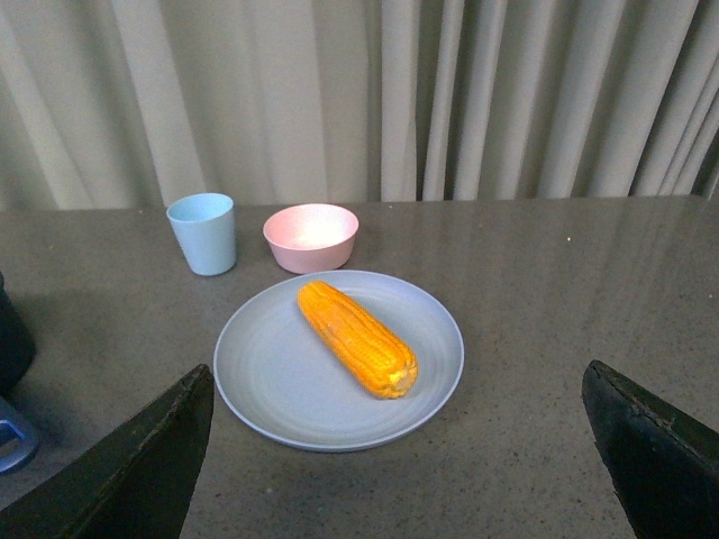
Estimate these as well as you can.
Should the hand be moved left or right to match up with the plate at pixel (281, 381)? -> left
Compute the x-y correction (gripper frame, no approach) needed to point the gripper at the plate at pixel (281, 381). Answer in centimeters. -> 7.9 cm to the left, 21.3 cm down
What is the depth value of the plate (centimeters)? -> 40.0 cm
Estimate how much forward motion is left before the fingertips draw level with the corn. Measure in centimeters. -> 20.2 cm
